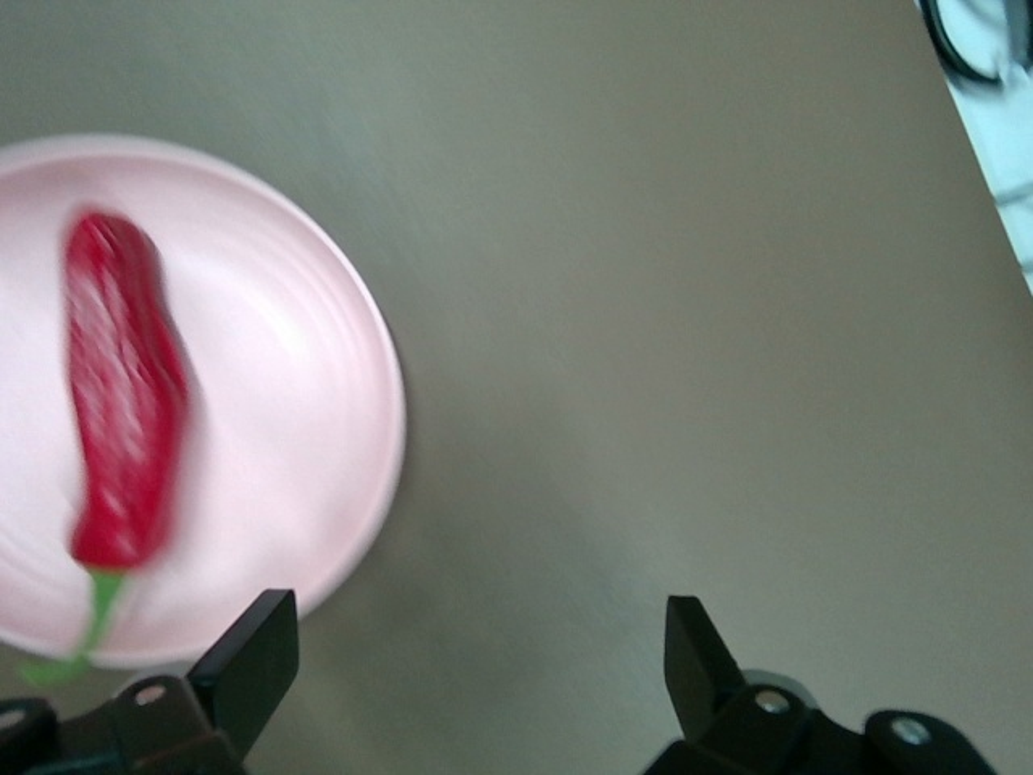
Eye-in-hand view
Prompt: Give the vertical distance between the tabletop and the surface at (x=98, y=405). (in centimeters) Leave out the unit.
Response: 3.9

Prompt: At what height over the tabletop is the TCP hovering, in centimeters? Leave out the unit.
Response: 12.6

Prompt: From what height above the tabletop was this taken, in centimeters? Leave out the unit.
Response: 28.2

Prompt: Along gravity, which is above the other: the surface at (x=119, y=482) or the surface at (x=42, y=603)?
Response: surface at (x=119, y=482)

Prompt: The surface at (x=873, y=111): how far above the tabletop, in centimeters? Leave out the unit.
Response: 0.0

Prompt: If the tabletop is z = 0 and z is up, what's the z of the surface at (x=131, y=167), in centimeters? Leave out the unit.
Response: 2.2

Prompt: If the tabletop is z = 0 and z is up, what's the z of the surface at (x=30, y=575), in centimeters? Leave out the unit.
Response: 1.6

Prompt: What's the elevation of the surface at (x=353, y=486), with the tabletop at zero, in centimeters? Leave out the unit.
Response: 1.6

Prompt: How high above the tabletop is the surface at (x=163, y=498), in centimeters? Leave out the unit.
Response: 3.3

